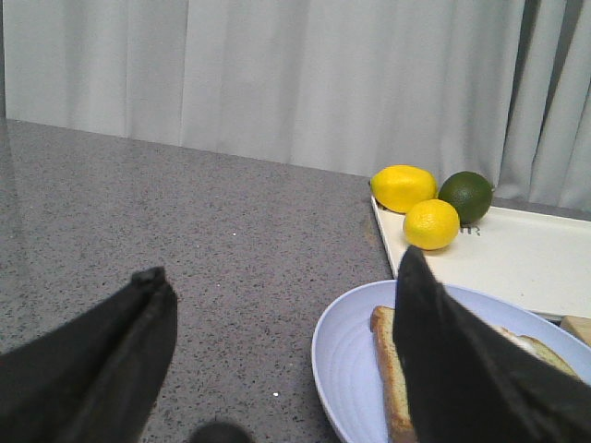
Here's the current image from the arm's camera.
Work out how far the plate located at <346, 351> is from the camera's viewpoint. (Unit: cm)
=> From where the picture was taken, the plate located at <346, 351> is about 33.9 centimeters away.
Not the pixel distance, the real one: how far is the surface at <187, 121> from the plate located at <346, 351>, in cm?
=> The distance from the surface at <187, 121> to the plate located at <346, 351> is 51.1 centimeters.
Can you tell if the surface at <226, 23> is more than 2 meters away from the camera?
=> no
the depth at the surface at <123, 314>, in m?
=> The camera sees the surface at <123, 314> at a depth of 0.085 meters.
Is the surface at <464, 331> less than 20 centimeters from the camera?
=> yes
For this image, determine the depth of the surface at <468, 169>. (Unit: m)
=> The distance between the lens and the surface at <468, 169> is 0.748 meters.
